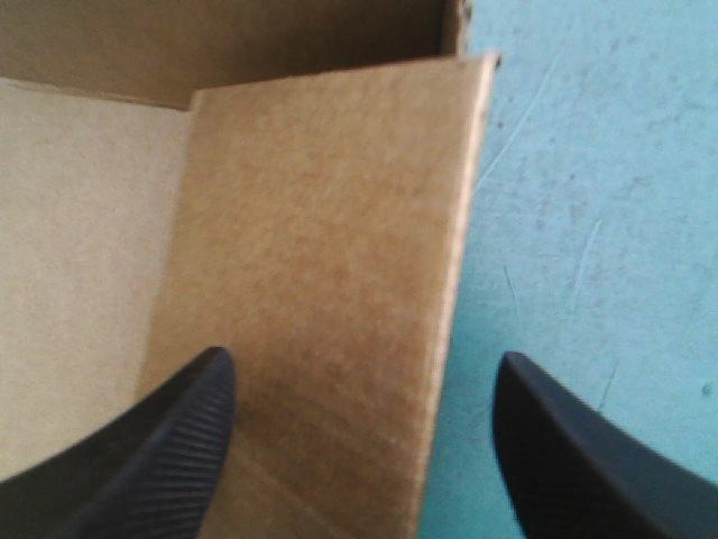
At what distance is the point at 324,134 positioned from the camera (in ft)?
0.390

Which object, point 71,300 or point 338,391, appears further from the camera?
point 71,300

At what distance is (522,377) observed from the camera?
0.105m

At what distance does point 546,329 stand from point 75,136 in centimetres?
19.0

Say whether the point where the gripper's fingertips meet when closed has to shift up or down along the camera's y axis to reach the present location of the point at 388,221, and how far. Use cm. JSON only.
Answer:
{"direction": "up", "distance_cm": 3.6}

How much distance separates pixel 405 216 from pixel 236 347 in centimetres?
6.2

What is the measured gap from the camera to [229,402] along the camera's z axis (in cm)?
11.8

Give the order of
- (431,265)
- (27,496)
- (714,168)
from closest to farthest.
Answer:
(27,496)
(431,265)
(714,168)

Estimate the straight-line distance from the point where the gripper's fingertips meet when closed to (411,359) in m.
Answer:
0.031

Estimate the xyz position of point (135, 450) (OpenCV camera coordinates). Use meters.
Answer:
(-0.031, 0.029, 0.079)

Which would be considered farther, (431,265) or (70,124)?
(70,124)

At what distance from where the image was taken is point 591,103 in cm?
19.9

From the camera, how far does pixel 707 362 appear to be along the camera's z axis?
196 millimetres

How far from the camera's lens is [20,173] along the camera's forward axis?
21.5cm

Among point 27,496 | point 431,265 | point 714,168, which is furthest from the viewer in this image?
point 714,168

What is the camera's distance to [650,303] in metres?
0.197

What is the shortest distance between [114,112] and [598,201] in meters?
0.181

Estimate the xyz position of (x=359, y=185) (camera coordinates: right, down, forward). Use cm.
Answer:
(0.0, -1.1, 10.9)

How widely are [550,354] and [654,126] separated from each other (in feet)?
0.290

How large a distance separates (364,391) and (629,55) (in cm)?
16.4

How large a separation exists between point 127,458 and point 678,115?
0.201 metres

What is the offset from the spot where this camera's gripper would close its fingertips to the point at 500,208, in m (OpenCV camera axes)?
(0.051, -0.045, 0.079)

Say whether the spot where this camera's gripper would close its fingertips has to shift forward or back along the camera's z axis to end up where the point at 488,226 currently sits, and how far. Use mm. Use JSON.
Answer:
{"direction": "forward", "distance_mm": 79}

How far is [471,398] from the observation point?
0.202 metres

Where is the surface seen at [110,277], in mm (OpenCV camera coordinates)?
(-94, 13, 212)

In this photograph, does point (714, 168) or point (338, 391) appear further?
point (714, 168)

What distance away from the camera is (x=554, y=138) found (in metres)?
0.200
